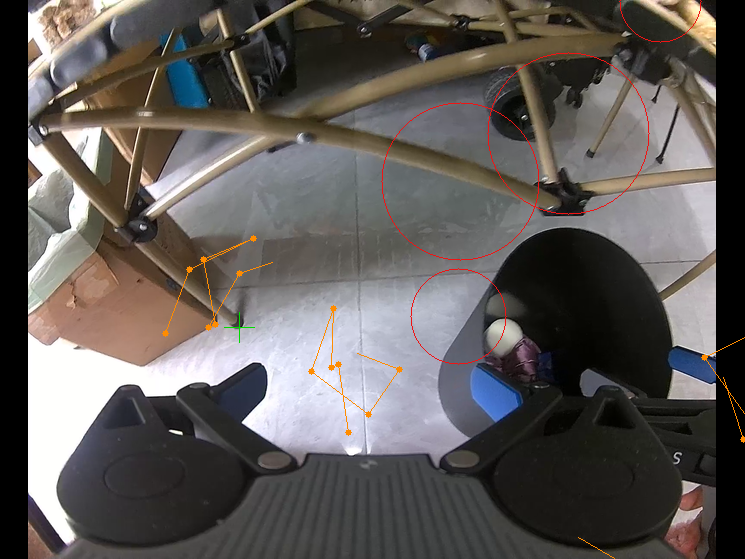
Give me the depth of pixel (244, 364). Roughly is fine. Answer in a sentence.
Along the camera's viewing axis, pixel (244, 364) is 503 mm out.
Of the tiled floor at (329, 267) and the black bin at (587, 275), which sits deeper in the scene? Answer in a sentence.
In terms of distance to the camera, between the tiled floor at (329, 267) and the black bin at (587, 275) the larger belongs to the tiled floor.
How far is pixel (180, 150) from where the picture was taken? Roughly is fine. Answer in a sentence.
Measured from the camera, pixel (180, 150) is 738 mm away.
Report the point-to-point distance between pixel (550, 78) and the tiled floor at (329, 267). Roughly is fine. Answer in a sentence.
The segment joining pixel (550, 78) and the tiled floor at (329, 267) has a length of 621 mm.
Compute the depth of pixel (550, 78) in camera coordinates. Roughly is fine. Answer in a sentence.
The camera sees pixel (550, 78) at a depth of 500 mm.
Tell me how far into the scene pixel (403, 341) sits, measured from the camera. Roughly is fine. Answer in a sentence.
Seen from the camera, pixel (403, 341) lies at a depth of 507 mm.
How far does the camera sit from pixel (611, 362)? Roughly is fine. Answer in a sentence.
Along the camera's viewing axis, pixel (611, 362) is 302 mm out.
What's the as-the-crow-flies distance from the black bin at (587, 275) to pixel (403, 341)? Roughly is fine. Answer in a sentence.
The distance from the black bin at (587, 275) to pixel (403, 341) is 297 mm.
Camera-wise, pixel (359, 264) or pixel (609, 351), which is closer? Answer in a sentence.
Of pixel (609, 351) and pixel (359, 264), the one nearer the lens is pixel (609, 351).
